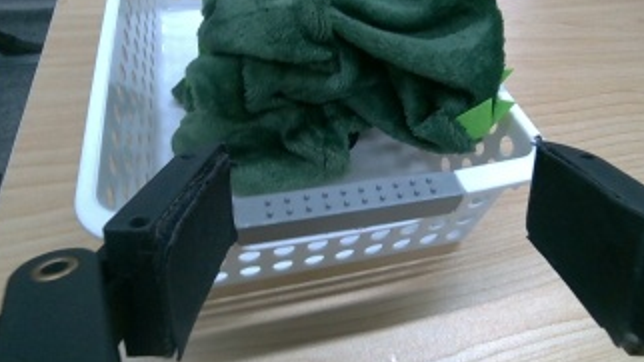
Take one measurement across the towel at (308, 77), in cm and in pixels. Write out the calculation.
Actual span ≈ 14.3 cm
Endpoints: (185, 72), (499, 85)
Span in the image = √((499 - 185)² + (85 - 72)²) = 314 px
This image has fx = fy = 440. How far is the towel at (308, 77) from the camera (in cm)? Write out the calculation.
Depth = focal length × actual span / span in the image = 440 × 14.3 / 314 = 20.0 cm
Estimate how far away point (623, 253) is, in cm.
7.2
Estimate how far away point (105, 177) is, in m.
0.15
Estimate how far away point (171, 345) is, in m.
0.07
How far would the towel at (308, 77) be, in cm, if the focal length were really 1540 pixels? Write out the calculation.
Depth = focal length × actual span / span in the image = 1540 × 14.3 / 314 = 70.1 cm
